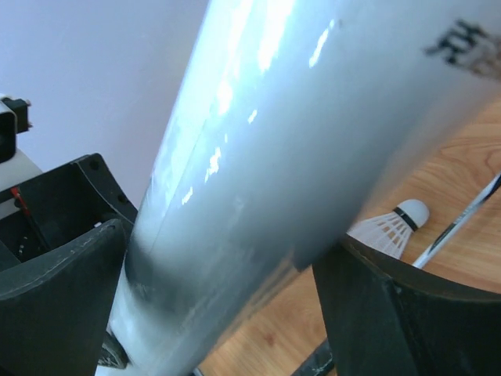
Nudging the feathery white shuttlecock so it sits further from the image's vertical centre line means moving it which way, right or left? right
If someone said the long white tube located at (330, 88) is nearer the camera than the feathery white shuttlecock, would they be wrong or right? right
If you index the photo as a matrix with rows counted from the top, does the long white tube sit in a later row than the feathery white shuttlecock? no
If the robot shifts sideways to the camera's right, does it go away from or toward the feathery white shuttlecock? toward
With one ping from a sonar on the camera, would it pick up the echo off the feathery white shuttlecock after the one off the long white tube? yes
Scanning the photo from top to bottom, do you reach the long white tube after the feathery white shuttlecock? no
